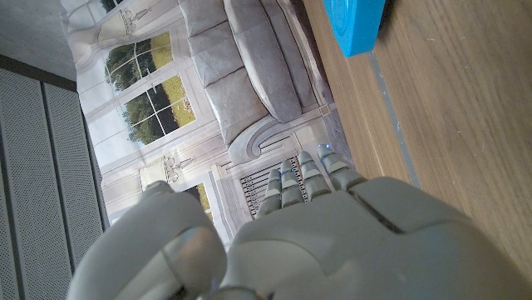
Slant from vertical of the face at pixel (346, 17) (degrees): 88 degrees
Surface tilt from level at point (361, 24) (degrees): 78 degrees
